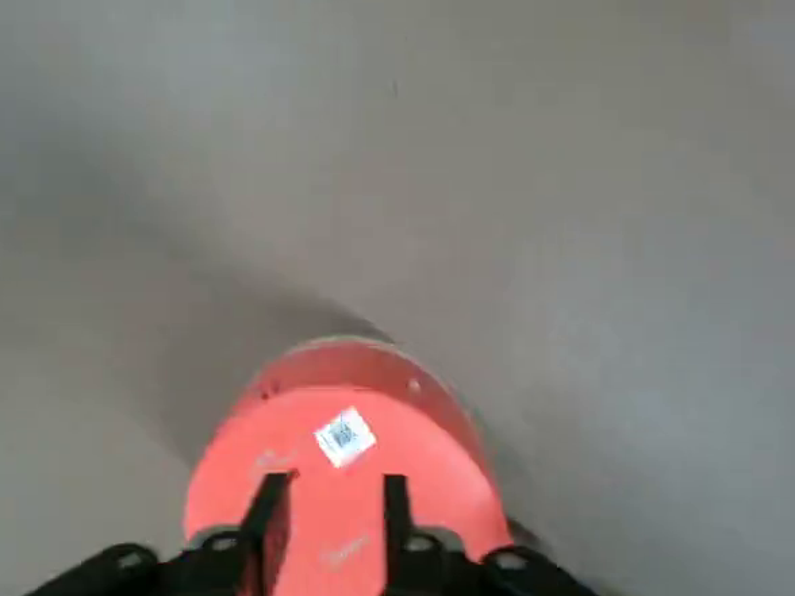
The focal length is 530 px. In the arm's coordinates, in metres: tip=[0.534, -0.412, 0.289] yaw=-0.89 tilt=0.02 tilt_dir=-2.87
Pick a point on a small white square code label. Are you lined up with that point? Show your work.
Small white square code label: pixel (345, 438)
Going straight down, the gripper lands at: (353, 399)
Error right in the image ≈ -0.004 m
Error up in the image ≈ -0.020 m
Image right, in the arm's axes = (cos(yaw), sin(yaw)) = (cos(-0.89), sin(-0.89)) = (0.629, -0.777)
Image up, in the arm's axes = (-sin(yaw), cos(yaw)) = (0.777, 0.629)
Move = error right × image right + error up × image up = -0.004 × (0.629, -0.777) + (-0.020) × (0.777, 0.629) = (-0.018, -0.009) m
New position = tip + move = (0.534, -0.412) + (-0.018, -0.009) = (0.516, -0.421) m
Length of the move = √((-0.018)² + (-0.009)²) = 0.02012 m
Lined up (within 0.02 m)? 0.02012 ≥ 0.02, so no
